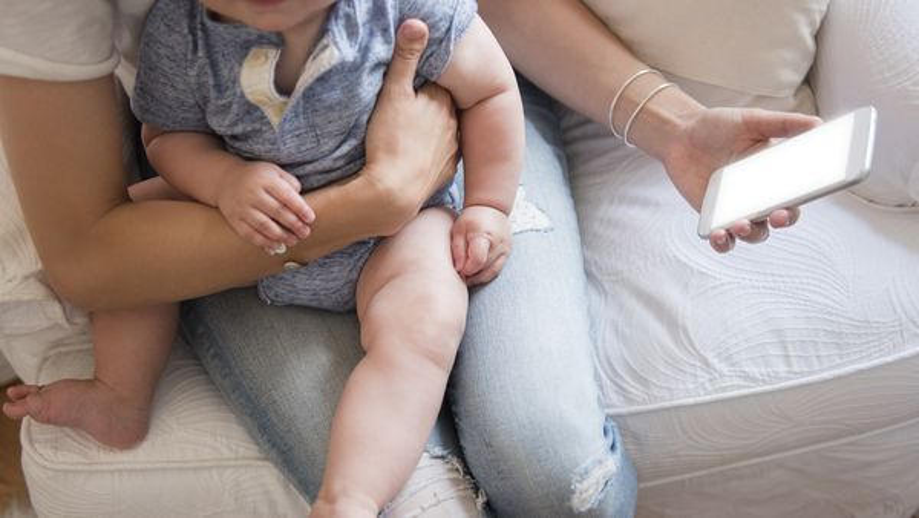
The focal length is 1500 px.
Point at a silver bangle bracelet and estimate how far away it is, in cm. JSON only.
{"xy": [619, 95], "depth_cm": 115.5}
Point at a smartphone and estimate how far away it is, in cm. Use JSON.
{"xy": [791, 172], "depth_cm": 98.4}
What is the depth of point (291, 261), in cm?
103.0
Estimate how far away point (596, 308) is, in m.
1.125
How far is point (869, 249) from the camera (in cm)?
112.8
